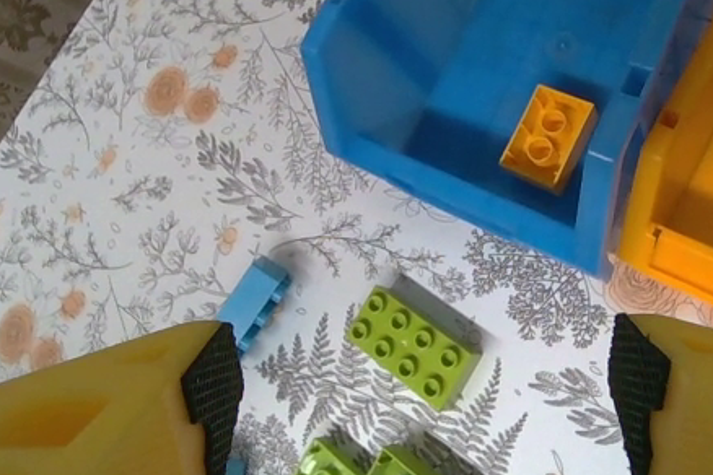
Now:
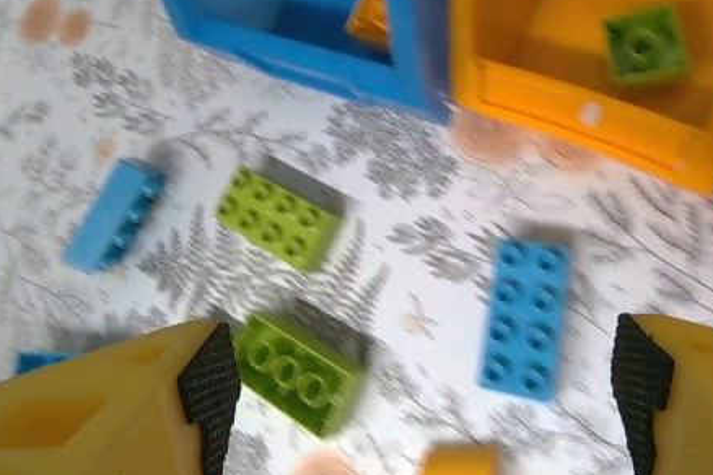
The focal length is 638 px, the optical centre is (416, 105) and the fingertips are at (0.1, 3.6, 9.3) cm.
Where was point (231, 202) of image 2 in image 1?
[366, 324]
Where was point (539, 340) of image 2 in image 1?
out of view
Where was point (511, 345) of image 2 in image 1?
out of view
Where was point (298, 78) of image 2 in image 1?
[449, 209]
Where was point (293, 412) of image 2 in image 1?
out of view
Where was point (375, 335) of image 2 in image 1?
out of view
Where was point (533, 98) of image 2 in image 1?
[709, 273]
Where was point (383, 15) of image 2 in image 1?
[538, 153]
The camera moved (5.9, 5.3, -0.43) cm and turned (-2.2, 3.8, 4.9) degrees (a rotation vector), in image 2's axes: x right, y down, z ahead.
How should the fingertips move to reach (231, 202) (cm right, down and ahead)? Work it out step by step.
Same point in image 1: (366, 324)
Lens distortion: small
With the camera's turn undone = (366, 324) rotated by (2.2, -3.8, -4.9) degrees = (342, 304)
Parallax in x = 342 - 231 = 111 px
Pixels from centre = 342 - 416 = -74 px
Depth = (focal length · move right - pixels from centre · move ahead) / parallax = (638 · 5.9 - (-74) · (-0.43)) / 111 = (3764.2 - 31.82) / 111 = 3732.38 / 111 = 33.6 cm
Right of the camera = (x - centre x) · depth / focal length = (231 - 416) · 33.6 / 638 = -9.7 cm
Down from the camera = (y - centre y) · depth / focal length = (202 - 105) · 33.6 / 638 = 5.1 cm
From the fingertips = (right, down, depth) - fingertips = (-9.7, 5.1, 33.6) - (0.1, 3.6, 9.3) = (-9.8, 1.5, 24.3) cm
Is that point where the fingertips would close? no
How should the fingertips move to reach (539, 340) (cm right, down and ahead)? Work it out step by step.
Same point in image 1: out of view, so can't triangulate
Depth ≈ 26.4 cm
Right of the camera = (x - centre x) · depth / focal length = (539 - 416) · 26.4 / 638 = 5.1 cm
Down from the camera = (y - centre y) · depth / focal length = (340 - 105) · 26.4 / 638 = 9.7 cm
From the fingertips = (right, down, depth) - fingertips = (5.1, 9.7, 26.4) - (0.1, 3.6, 9.3) = (5.0, 6.1, 17.1) cm
Is that point where the fingertips would close? no
